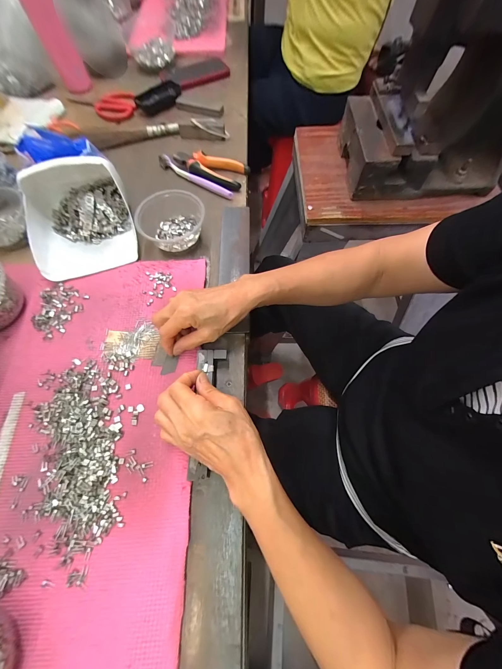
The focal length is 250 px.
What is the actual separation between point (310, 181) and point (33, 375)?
23.80 inches

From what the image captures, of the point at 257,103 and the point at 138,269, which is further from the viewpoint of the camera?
the point at 257,103

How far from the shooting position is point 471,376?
202 millimetres

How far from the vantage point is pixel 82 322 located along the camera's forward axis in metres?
0.368

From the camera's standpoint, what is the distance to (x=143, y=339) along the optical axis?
0.355m

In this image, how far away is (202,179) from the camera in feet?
1.542

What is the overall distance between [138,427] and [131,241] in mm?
294

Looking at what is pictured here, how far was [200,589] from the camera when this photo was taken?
10.25 inches

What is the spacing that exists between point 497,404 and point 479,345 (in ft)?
0.160

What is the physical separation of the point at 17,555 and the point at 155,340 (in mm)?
266

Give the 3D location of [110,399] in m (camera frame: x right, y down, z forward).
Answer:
(-0.181, 0.084, 0.323)

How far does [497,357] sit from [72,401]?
0.438 m

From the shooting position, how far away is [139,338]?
1.165 feet

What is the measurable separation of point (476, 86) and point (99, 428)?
80.4 centimetres

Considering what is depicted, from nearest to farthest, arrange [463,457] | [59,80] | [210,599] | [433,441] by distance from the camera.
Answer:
1. [463,457]
2. [433,441]
3. [210,599]
4. [59,80]

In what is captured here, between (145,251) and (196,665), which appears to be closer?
(196,665)

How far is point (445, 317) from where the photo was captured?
0.270 meters

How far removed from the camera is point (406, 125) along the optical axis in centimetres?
46.4

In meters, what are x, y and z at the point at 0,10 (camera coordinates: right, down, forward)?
(-0.509, -0.659, 0.510)

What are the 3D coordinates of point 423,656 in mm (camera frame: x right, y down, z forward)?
(128, 239, 186)

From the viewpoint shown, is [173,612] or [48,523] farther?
[48,523]

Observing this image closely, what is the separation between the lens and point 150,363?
1.131 ft

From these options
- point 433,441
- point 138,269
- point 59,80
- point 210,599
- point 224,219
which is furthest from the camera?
point 59,80
